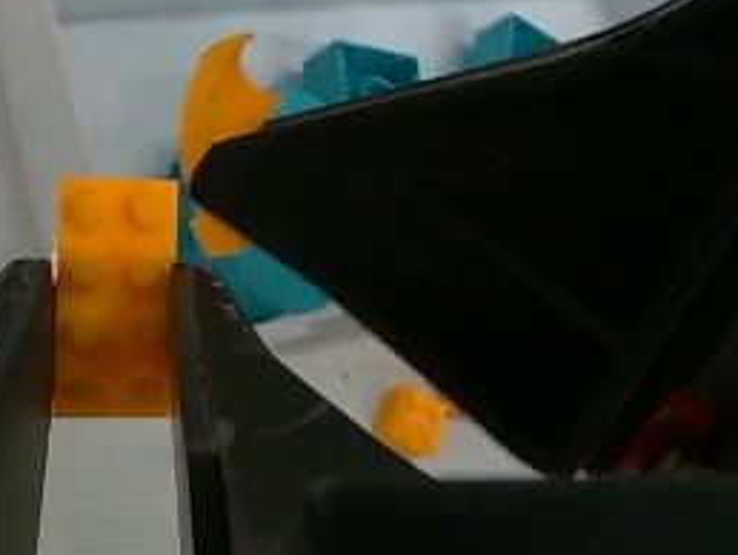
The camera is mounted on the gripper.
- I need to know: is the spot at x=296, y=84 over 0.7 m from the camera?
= no
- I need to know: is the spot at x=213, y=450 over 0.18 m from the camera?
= no
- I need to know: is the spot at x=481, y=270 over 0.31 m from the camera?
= no
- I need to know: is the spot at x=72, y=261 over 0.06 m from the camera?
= yes
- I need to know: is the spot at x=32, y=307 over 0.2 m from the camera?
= no
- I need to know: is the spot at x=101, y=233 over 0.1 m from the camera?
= yes
